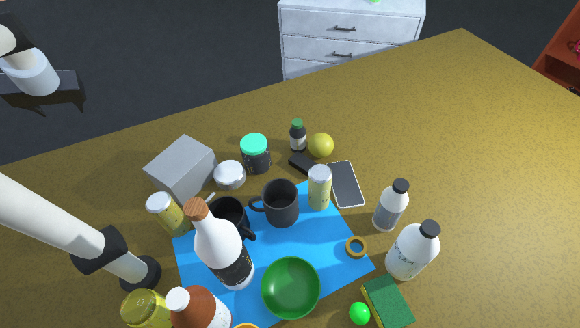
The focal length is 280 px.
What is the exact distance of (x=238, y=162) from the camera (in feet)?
2.524

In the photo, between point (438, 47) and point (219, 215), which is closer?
point (219, 215)

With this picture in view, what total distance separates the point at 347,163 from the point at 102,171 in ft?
2.329

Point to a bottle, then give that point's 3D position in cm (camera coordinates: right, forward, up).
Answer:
[413, 249], at (21.6, 49.0, -15.0)

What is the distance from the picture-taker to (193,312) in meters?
0.413

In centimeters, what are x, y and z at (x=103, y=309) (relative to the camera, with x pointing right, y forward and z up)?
(-39.3, 59.0, -30.7)

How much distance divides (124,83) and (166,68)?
347 millimetres

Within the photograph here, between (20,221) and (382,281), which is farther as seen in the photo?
(382,281)

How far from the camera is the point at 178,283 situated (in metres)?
0.615

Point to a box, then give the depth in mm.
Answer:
(182,169), 691 mm

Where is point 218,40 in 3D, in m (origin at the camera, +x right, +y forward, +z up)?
(-0.657, 2.570, 1.134)

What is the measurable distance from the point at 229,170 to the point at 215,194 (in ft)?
0.242

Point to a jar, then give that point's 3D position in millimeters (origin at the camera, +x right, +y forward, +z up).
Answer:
(256, 153), at (-86, 709, 27)

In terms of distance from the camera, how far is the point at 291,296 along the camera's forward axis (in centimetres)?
58.2

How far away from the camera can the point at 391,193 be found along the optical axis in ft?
1.855

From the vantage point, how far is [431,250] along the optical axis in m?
0.482

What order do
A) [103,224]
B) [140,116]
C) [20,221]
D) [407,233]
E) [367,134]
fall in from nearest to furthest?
[20,221]
[407,233]
[103,224]
[367,134]
[140,116]

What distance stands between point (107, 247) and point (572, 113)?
128.1 centimetres

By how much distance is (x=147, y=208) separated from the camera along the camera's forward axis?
57.9 centimetres

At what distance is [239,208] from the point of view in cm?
67.8
